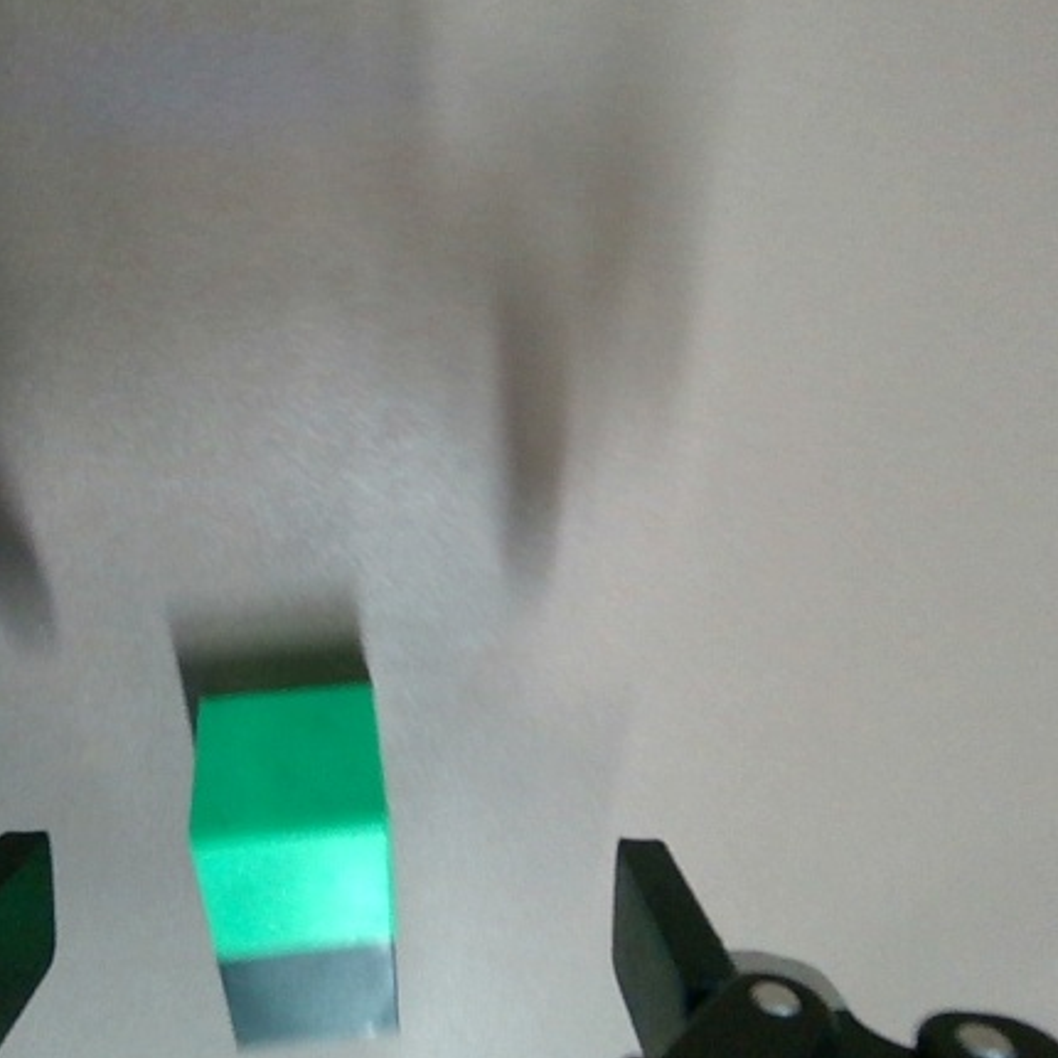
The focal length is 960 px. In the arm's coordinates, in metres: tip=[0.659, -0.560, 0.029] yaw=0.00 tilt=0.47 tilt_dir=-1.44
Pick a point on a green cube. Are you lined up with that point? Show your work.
Green cube: at (291, 827)
Going straight down, the gripper lands at: (336, 897)
Error right in the picture ≈ -0.006 m
Error up in the picture ≈ 0.025 m
Picture right, in the arm's axes = (cos(yaw), sin(yaw)) = (cos(0.00), sin(0.00)) = (1.000, 0.000)
Picture up, in the arm's axes = (-sin(yaw), cos(yaw)) = (0.000, 1.000)
Move = error right · picture right + error up · picture up = -0.006 · (1.000, 0.000) + 0.025 · (0.000, 1.000) = (-0.006, 0.025) m
Target = tip + move = (0.659, -0.560) + (-0.006, 0.025) = (0.653, -0.535) m
Length of the move = √((-0.006)² + 0.025²) = 0.026 m
Lined up (within 0.02 m)? 0.026 ≥ 0.02, so no
